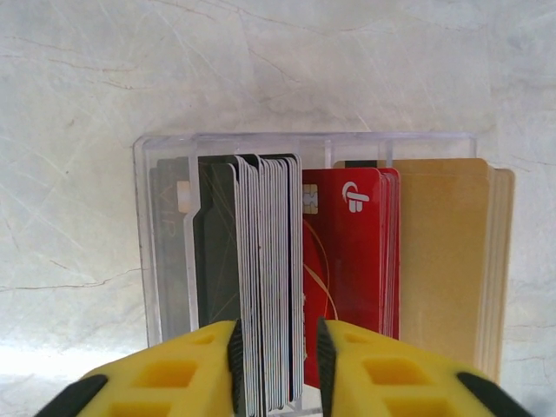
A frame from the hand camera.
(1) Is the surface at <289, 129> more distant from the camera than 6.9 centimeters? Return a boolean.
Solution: True
